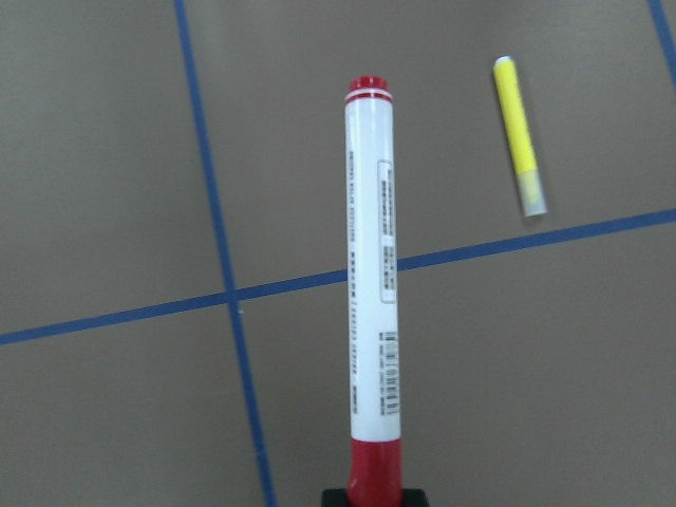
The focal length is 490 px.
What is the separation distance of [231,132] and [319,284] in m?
0.150

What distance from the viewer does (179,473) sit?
1.317 ft

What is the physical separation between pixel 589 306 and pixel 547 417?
0.089 m

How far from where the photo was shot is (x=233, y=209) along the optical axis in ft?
1.351

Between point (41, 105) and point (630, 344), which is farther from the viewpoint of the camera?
point (41, 105)

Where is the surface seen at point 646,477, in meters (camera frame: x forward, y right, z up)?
(0.355, 0.225, -0.162)

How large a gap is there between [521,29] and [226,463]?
42.4 cm

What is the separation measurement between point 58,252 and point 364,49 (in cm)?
31.7

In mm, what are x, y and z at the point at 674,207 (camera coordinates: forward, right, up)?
(367, 253, 36)

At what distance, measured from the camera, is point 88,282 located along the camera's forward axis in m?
0.423

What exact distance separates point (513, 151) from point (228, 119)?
0.235 metres

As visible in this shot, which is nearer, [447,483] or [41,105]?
[447,483]

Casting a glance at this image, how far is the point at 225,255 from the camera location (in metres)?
0.409

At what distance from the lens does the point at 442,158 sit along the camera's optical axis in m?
0.394

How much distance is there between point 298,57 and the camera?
1.364 ft

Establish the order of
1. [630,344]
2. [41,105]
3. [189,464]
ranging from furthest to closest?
[41,105] > [189,464] > [630,344]

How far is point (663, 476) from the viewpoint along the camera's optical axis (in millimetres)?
354

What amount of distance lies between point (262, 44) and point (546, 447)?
0.396 m

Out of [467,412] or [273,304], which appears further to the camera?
[273,304]

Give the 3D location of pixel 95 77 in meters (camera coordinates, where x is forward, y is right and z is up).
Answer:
(0.438, -0.217, 0.160)

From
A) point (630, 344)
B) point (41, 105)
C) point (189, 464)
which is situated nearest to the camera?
point (630, 344)

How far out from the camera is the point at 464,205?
1.273 ft

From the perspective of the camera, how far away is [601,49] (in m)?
0.386
